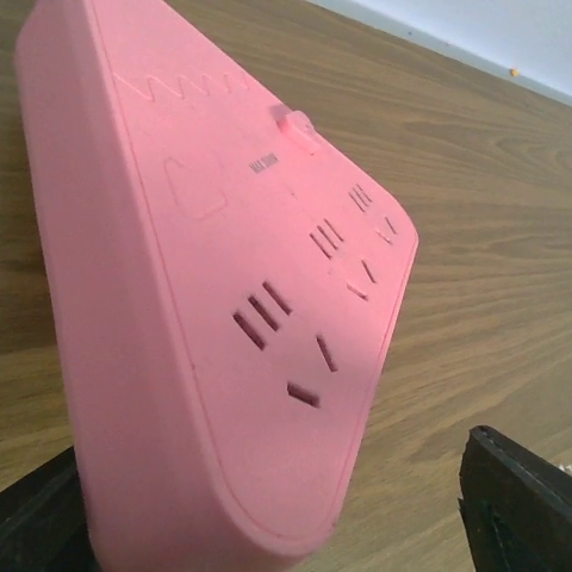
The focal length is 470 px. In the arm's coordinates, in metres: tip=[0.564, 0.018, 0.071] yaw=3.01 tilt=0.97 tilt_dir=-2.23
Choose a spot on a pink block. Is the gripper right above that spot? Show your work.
Pink block: at (217, 464)
Spot straight below the gripper: (184, 461)
Offset right in the image ~ -0.028 m (measured parallel to the ground, though from here the point appears right of the landing spot)
Offset up in the image ~ -0.001 m
Image right, in the arm's axes = (cos(yaw), sin(yaw)) = (cos(3.01), sin(3.01)) = (-0.991, 0.131)
Image up, in the arm's axes = (-sin(yaw), cos(yaw)) = (-0.131, -0.991)
Move = offset right * image right + offset up * image up = -0.028 * (-0.991, 0.131) + (-0.001) * (-0.131, -0.991) = (0.028, -0.003) m
Target = tip + move = (0.564, 0.018) + (0.028, -0.003) = (0.592, 0.015) m
Distance to move = sqrt(0.028**2 + (-0.003)**2) = 0.028 m
Lined up (within 0.02 m)? 0.028 >= 0.02, so no
